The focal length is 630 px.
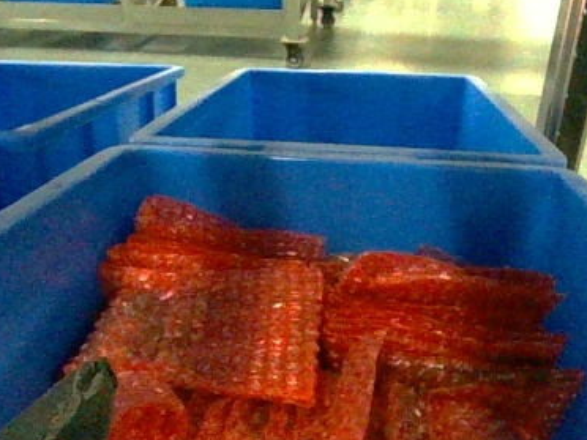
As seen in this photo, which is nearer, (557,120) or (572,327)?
(572,327)

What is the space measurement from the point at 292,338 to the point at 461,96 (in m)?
0.645

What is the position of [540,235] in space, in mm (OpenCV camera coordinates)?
(179, 12, 454)

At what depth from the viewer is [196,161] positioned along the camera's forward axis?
1.583ft

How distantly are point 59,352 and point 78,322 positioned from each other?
2.7cm

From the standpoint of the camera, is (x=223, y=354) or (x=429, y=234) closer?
(x=223, y=354)

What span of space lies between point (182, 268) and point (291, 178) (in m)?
0.111

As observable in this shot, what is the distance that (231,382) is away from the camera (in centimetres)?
32.4

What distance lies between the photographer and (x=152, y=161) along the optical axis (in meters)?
0.486

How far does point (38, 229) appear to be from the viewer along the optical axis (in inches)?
13.87

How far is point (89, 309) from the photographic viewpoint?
40.9 cm

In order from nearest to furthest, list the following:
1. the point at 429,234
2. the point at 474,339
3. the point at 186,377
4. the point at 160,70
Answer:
1. the point at 186,377
2. the point at 474,339
3. the point at 429,234
4. the point at 160,70

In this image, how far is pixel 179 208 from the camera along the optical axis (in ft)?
1.488

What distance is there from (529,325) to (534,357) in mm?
20

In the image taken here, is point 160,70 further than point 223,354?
Yes

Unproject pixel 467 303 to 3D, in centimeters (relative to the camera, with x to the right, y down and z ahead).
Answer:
(10.9, 5.2, 39.2)

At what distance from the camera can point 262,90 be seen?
92.3 centimetres

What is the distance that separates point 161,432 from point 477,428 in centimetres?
17.1

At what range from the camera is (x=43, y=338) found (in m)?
0.355

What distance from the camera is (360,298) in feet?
1.307

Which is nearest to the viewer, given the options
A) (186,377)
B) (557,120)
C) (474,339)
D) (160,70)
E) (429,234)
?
(186,377)

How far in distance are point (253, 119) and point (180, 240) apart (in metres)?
0.505

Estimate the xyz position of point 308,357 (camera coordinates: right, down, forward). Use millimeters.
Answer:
(8, 75, 341)
